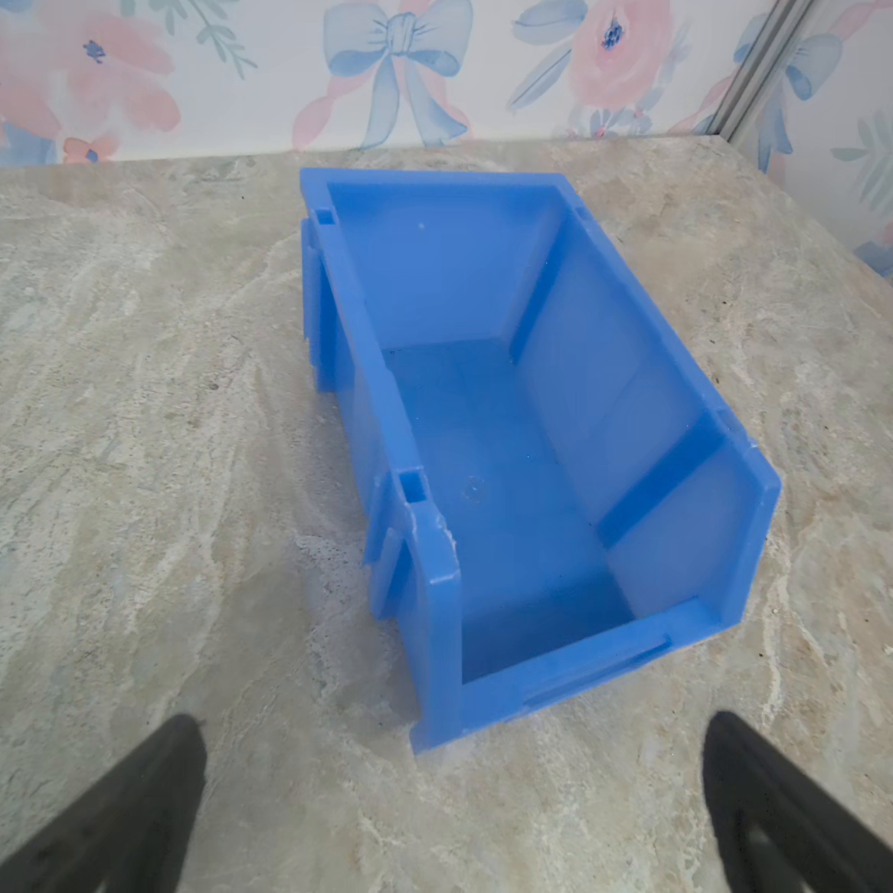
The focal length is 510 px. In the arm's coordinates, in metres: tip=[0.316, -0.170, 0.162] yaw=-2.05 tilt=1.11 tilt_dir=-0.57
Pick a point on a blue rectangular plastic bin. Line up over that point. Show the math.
Blue rectangular plastic bin: at (565, 479)
Where the gripper would land: (380, 805)
Gap right in the image: about 0.100 m
Gap up in the image: about 0.158 m
Image right, in the arm's axes = (cos(yaw), sin(yaw)) = (cos(-2.05), sin(-2.05)) = (-0.461, -0.887)
Image up, in the arm's axes = (-sin(yaw), cos(yaw)) = (0.887, -0.461)
Move = gap right * image right + gap up * image up = 0.100 * (-0.461, -0.887) + 0.158 * (0.887, -0.461) = (0.094, -0.162) m
Goal = tip + move = (0.316, -0.170) + (0.094, -0.162) = (0.410, -0.332) m
Length of the move = sqrt(0.094^2 + (-0.162)^2) = 0.187 m
Lined up before the move (within 0.02 m)? 0.187 >= 0.02, so no
